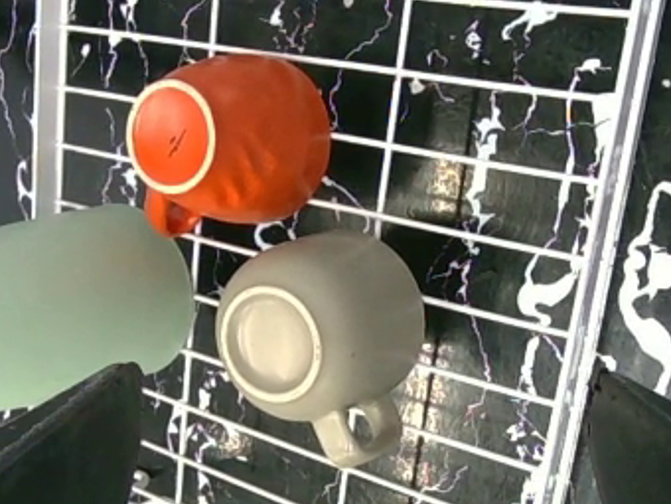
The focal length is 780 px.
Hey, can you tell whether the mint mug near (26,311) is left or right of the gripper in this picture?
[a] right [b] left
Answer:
b
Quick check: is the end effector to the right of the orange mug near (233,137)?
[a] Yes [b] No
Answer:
a
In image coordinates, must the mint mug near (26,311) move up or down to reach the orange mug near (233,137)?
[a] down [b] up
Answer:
b
